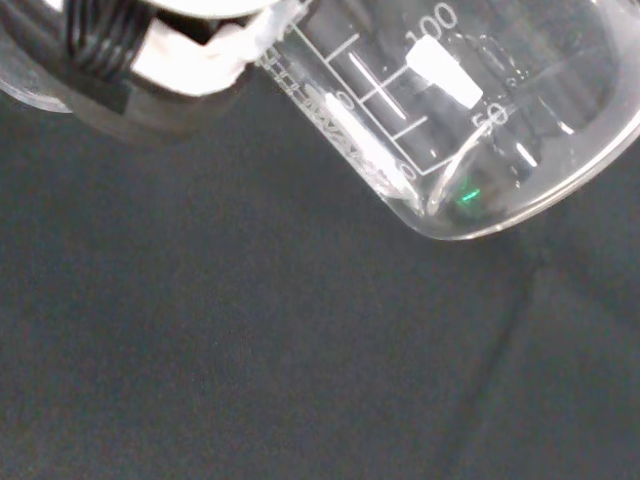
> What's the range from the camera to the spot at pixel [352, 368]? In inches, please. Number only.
10.7
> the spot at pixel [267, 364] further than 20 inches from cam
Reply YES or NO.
NO
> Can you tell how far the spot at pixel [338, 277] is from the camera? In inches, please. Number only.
10.8
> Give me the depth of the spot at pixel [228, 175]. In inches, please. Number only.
10.1
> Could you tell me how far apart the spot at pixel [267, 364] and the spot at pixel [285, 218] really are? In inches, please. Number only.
2.4
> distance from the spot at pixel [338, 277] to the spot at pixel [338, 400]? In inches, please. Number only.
2.1
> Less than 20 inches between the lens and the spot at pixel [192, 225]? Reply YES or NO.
YES
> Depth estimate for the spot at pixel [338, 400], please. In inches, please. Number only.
10.5
